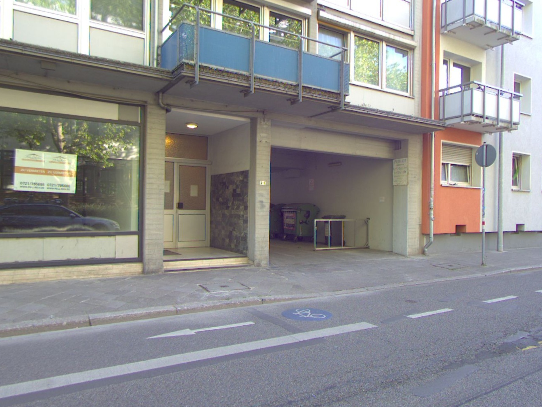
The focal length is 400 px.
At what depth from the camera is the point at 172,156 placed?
10880 millimetres

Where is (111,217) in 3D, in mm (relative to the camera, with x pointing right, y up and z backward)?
(-4065, -355, -10155)

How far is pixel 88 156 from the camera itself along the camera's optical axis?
14311 mm

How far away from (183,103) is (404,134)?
6.93 metres

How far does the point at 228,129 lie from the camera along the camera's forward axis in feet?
34.4

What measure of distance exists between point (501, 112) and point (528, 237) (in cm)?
606

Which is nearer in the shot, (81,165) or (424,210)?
(424,210)

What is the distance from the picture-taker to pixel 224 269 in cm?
862

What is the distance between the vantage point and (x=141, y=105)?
8137 millimetres

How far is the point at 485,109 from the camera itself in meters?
12.2

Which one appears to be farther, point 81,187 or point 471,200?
point 81,187

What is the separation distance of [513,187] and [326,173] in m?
6.76

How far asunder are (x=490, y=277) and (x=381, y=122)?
4586 millimetres

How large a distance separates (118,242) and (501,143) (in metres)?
13.5

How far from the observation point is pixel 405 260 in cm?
1079

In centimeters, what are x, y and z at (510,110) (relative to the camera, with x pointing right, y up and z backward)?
(748, 281, -1299)

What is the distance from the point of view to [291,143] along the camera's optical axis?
10.7m

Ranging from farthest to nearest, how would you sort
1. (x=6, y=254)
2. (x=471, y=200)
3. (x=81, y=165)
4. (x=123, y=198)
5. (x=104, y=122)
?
(x=81, y=165) > (x=471, y=200) > (x=123, y=198) > (x=104, y=122) > (x=6, y=254)

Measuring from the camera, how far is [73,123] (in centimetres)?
818

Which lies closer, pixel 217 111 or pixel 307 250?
pixel 217 111

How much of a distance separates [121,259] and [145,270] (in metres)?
0.51

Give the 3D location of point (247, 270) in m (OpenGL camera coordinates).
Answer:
(-0.51, -1.37, -8.56)

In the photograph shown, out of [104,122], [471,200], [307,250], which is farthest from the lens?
[471,200]
